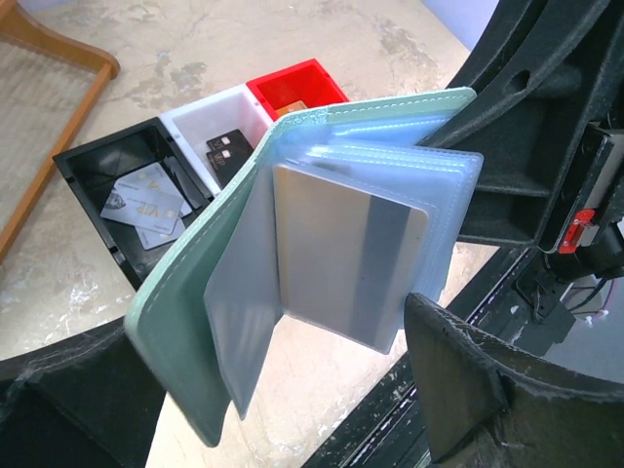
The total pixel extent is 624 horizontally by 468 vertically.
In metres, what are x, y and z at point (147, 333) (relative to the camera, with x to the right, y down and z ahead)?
(-0.040, 0.023, 0.089)

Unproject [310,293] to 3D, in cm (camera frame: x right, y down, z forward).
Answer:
(-0.3, 2.5, 16.5)

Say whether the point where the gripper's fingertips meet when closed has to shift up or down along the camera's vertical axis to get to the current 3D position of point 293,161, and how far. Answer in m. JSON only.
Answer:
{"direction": "up", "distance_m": 0.051}

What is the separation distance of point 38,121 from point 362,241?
20.84 inches

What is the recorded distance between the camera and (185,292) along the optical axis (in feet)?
0.334

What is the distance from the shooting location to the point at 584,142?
132 mm

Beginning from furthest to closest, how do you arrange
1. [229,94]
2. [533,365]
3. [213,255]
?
[229,94] > [213,255] > [533,365]

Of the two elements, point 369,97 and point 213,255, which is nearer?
point 213,255

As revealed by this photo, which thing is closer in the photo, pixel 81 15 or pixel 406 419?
pixel 406 419

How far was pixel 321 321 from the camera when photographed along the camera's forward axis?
0.572 ft

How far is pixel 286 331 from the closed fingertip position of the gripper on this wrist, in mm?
340

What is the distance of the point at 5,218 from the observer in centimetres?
42.9

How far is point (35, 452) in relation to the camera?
0.219ft

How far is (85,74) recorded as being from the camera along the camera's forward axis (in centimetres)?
52.1

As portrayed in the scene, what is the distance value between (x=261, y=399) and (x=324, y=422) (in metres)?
0.080

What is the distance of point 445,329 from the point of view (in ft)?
0.342

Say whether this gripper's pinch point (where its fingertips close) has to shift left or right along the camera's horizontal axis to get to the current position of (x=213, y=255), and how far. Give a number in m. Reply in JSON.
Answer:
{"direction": "left", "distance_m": 0.022}

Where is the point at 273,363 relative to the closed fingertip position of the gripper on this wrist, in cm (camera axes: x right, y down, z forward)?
(-4.4, 12.7, 30.7)

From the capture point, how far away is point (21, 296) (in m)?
0.408

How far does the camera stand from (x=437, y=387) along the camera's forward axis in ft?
0.358

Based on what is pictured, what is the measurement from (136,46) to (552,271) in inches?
28.98

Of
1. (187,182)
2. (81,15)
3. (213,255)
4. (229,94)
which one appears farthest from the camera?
(81,15)

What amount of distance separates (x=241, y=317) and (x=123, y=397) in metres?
0.044

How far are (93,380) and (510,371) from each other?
8.9cm

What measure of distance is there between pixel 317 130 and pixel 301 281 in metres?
0.064

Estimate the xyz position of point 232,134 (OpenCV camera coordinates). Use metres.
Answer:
(-0.122, -0.150, 0.550)

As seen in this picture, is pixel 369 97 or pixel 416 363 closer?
pixel 416 363
